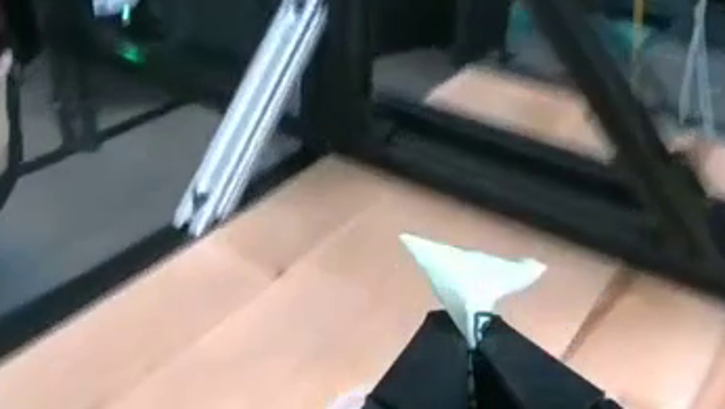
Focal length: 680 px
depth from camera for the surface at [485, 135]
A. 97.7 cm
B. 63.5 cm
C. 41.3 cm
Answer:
C. 41.3 cm
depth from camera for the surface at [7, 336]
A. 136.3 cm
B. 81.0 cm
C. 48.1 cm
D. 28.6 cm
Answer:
D. 28.6 cm
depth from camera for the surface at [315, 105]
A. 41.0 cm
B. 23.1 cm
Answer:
A. 41.0 cm
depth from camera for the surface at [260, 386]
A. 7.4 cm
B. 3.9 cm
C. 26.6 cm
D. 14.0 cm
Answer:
C. 26.6 cm
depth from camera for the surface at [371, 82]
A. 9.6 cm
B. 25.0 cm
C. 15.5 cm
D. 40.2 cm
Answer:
D. 40.2 cm
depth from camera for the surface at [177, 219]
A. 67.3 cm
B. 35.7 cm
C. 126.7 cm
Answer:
B. 35.7 cm
